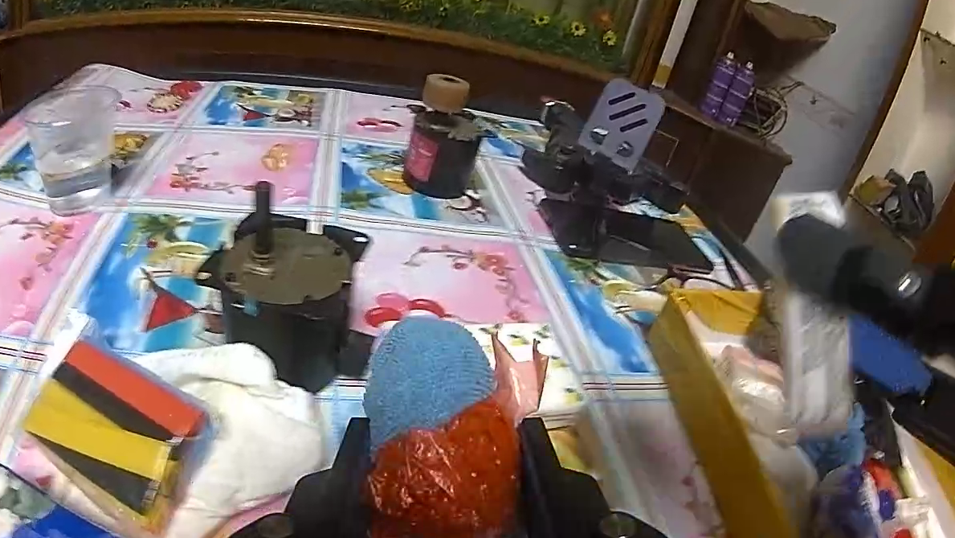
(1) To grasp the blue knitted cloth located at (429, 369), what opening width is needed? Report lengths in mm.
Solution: 31 millimeters
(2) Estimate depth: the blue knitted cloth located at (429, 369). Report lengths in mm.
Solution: 116 millimeters
